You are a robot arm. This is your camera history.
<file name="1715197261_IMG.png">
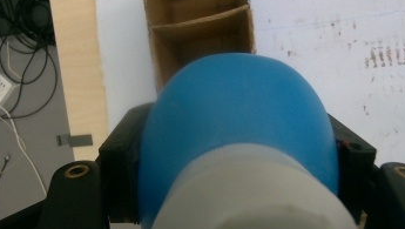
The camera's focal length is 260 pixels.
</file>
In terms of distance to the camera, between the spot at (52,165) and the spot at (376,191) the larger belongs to the spot at (52,165).
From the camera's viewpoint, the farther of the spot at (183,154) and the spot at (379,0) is the spot at (379,0).
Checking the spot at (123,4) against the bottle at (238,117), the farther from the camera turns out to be the spot at (123,4).
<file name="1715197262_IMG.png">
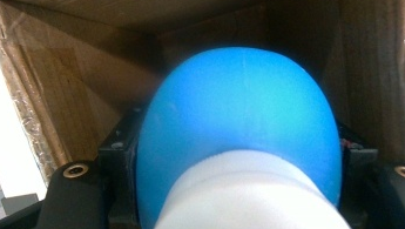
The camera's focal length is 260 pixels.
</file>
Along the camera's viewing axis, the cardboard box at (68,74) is 8.5 centimetres out.
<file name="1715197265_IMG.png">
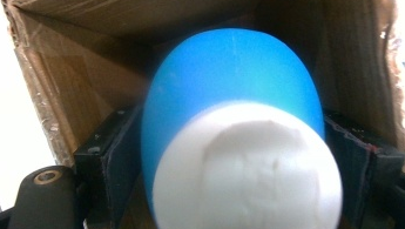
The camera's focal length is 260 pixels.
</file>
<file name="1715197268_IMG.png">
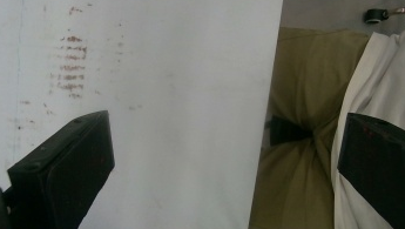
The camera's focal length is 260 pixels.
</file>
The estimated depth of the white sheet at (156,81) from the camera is 29.7 centimetres.
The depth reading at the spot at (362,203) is 36.2 centimetres.
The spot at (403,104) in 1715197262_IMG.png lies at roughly 6.4 centimetres from the camera.
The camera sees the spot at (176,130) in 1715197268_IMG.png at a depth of 30.4 centimetres.
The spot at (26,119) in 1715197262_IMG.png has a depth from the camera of 6.8 centimetres.
